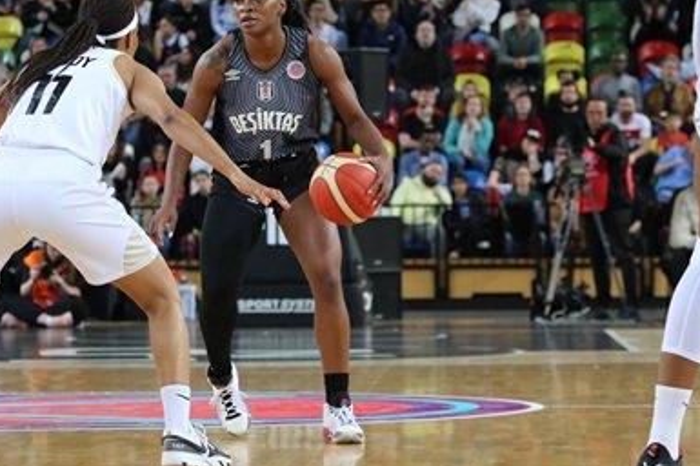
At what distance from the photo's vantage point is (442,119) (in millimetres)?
21286

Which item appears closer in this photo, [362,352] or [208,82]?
[208,82]

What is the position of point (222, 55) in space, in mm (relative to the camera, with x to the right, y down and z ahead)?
(-544, -758, 8379)

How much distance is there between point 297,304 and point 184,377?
29.5 ft

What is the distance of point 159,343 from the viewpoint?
22.9ft

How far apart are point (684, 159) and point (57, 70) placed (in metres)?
13.3

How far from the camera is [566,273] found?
19112mm

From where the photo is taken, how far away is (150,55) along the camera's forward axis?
2164 centimetres

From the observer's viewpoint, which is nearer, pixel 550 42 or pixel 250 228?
pixel 250 228

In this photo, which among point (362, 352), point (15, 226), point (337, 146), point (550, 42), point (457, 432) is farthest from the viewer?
point (550, 42)

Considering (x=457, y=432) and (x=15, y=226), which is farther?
(x=457, y=432)

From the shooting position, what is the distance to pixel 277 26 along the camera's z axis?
8.28 m

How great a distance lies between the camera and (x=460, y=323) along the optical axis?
58.3 feet

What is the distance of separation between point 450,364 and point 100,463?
17.7ft

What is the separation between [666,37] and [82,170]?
56.9 feet

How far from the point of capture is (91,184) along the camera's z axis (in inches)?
269

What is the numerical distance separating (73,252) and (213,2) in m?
16.5

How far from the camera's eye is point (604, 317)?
60.0 feet

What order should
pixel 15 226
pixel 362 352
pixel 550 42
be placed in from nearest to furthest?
pixel 15 226, pixel 362 352, pixel 550 42

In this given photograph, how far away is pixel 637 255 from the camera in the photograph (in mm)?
19721

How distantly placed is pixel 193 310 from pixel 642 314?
173 inches

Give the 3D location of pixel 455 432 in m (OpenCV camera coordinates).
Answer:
(0.43, 0.80, 8.01)

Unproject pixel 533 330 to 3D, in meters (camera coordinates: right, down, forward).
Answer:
(1.52, 0.80, 16.41)
